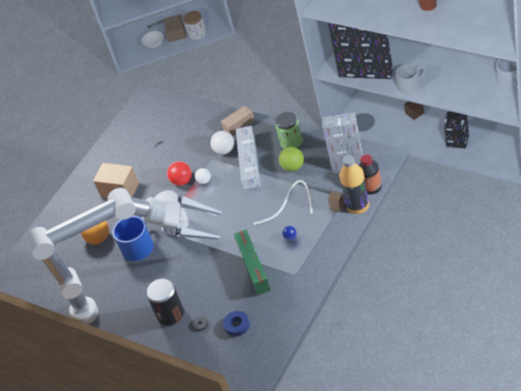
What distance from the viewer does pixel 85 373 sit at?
2.886 meters

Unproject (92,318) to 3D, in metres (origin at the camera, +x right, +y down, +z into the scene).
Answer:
(-0.439, 0.320, 3.011)

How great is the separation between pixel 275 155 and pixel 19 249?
77.1cm

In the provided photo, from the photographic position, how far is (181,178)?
324.2 cm

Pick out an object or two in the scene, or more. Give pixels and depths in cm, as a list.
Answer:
- block [335,201]: 307.3 cm

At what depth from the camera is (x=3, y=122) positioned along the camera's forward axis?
4.962 metres

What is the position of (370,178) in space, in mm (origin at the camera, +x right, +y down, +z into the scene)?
(294, -44, 3071)

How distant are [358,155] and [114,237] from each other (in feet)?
2.297

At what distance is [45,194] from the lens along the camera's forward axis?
462.5 centimetres

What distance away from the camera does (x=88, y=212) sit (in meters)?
2.859

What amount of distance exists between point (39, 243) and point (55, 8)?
2.864m

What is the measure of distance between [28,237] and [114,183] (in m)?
0.483

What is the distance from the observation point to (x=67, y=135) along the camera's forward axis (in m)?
4.827

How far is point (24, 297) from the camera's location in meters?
3.124

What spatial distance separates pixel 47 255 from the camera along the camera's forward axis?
280.3 centimetres

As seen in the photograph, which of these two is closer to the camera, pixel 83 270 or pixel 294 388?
pixel 83 270

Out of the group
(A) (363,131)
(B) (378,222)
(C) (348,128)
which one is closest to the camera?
(C) (348,128)

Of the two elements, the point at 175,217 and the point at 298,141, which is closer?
the point at 175,217
